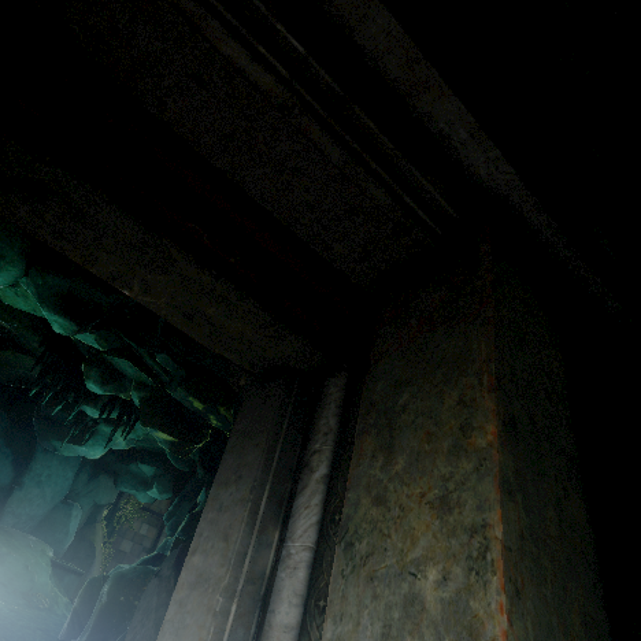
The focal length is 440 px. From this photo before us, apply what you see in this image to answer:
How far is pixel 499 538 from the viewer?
3.84ft

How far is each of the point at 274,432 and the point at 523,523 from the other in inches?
60.2

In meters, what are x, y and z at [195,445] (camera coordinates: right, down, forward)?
(-5.01, 5.03, 17.09)

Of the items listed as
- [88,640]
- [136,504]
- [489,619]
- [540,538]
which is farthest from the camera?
[136,504]

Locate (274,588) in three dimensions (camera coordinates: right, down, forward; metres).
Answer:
(-0.21, 1.22, 1.97)

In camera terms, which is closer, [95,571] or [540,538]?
[540,538]

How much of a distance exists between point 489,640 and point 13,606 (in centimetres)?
2178

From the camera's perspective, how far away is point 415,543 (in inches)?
52.1

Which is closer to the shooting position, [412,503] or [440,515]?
[440,515]

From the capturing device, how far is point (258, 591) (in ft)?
6.76

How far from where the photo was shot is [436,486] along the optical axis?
4.54ft

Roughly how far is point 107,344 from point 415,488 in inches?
597

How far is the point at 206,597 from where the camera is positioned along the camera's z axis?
207 centimetres

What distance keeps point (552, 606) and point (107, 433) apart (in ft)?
75.0

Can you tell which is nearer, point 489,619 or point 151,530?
point 489,619

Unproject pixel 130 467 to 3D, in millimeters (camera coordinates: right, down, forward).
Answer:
(-11685, 9118, 26157)

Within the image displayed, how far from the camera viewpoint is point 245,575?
208 cm

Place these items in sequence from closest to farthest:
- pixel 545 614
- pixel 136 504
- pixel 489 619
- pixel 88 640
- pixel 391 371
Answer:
pixel 489 619, pixel 545 614, pixel 391 371, pixel 88 640, pixel 136 504

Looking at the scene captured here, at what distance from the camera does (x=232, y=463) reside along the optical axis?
263cm

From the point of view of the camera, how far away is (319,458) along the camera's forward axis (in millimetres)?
2264

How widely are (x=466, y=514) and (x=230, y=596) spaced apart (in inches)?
53.5

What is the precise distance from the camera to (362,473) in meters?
1.65

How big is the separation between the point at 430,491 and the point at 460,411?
28 cm
